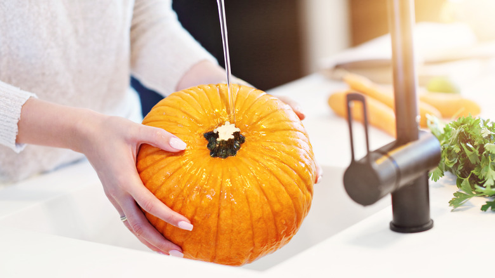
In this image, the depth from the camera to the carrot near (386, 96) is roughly 1260 millimetres.
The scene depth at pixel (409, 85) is 672 millimetres.
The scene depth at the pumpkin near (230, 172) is 745 millimetres.
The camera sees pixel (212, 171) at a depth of 746 millimetres.
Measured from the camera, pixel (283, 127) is 785 millimetres away.
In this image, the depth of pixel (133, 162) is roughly 765 millimetres.
